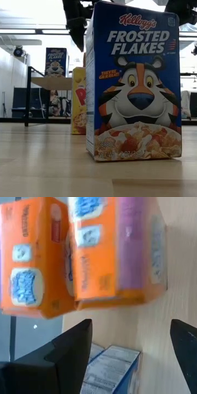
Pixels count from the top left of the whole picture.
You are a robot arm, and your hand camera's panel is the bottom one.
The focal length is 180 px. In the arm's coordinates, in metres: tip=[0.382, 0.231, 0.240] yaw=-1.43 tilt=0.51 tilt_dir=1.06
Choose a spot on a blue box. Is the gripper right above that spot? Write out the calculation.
Blue box: at (108, 369)
Where the gripper would land: (162, 310)
Gap right in the image: about -0.040 m
Gap up in the image: about -0.052 m
Image right, in the arm's axes = (cos(yaw), sin(yaw)) = (cos(-1.43), sin(-1.43)) = (0.140, -0.990)
Image up, in the arm's axes = (-sin(yaw), cos(yaw)) = (0.990, 0.140)
Move = gap right * image right + gap up * image up = -0.040 * (0.140, -0.990) + (-0.052) * (0.990, 0.140) = (-0.057, 0.032) m
New position = tip + move = (0.382, 0.231) + (-0.057, 0.032) = (0.325, 0.263) m
Length of the move = sqrt((-0.057)^2 + 0.032^2) = 0.065 m
Lined up (within 0.02 m)? 0.065 >= 0.02, so no
